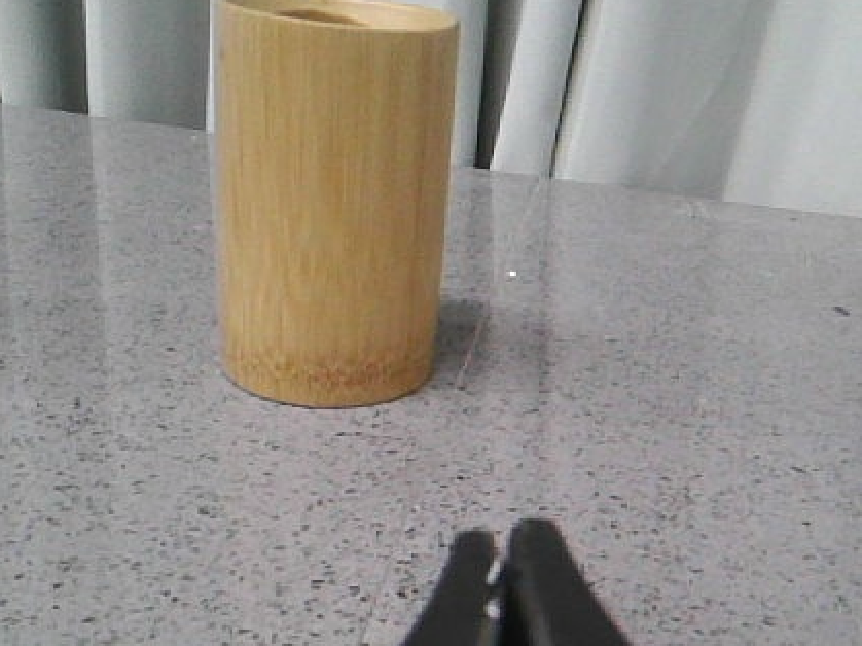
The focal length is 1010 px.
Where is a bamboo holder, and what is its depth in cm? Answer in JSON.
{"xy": [334, 83], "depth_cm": 30.2}
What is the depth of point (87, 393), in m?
0.342
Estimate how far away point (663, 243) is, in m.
0.569
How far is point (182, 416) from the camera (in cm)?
33.4
